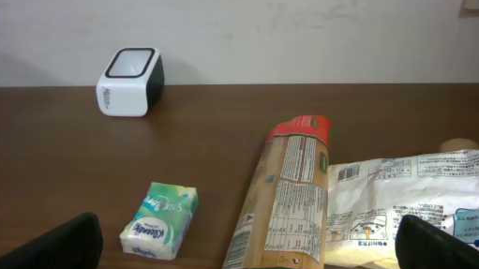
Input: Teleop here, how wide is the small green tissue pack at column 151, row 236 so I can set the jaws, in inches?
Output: 2.0
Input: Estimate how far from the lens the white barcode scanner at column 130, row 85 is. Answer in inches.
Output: 19.7
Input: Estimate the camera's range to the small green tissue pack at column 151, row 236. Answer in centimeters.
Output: 27.2
